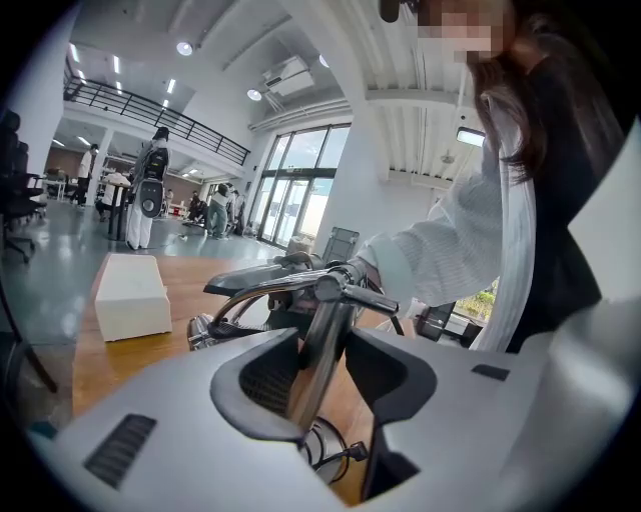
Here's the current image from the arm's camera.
### How far away from the viewer does the point at (283, 154) sit?
The point at (283, 154) is at a depth of 4.99 meters.

### Can you tell if the point at (288, 176) is closer to the camera than the point at (399, 146)? Reply YES or NO.
NO

### How far does the camera sit from the point at (243, 188)?
From the lens, the point at (243, 188) is about 5.57 meters away.

### Going by depth from the camera, is the point at (292, 243) the nearer one relative to the point at (246, 177)? Reply YES or NO.
YES

### So how far away from us is the point at (286, 211) in this picture?
Measured from the camera, the point at (286, 211) is 4.87 meters away.

### Can you estimate how far the point at (283, 154) is from the point at (292, 243)?
The actual distance between the point at (292, 243) and the point at (283, 154) is close to 3.63 meters.

### what is distance between the point at (286, 211) and the point at (243, 188)
Taking depth into account, the point at (286, 211) and the point at (243, 188) are 2.52 meters apart.

### What distance separates the point at (288, 176) from the point at (399, 146)?
Between the point at (288, 176) and the point at (399, 146), the distance is 3.77 meters.

